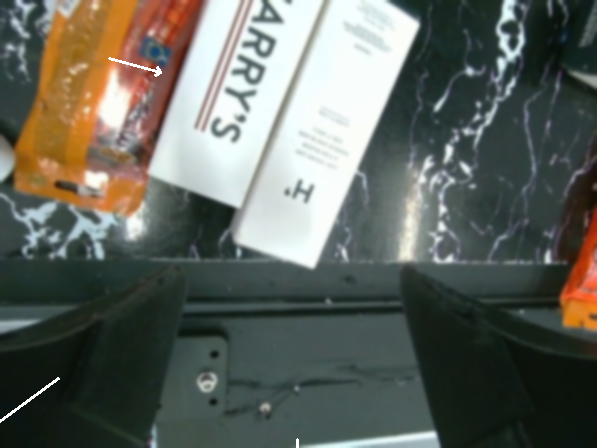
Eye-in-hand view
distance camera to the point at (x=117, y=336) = 9.0 cm.
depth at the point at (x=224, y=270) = 27.2 cm.
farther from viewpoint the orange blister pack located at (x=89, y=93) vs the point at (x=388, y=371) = The point at (x=388, y=371).
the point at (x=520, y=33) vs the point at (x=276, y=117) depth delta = 5.5 cm.
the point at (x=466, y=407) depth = 9.2 cm.
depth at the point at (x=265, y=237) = 22.5 cm.
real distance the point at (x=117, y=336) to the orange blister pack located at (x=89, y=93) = 15.9 cm.
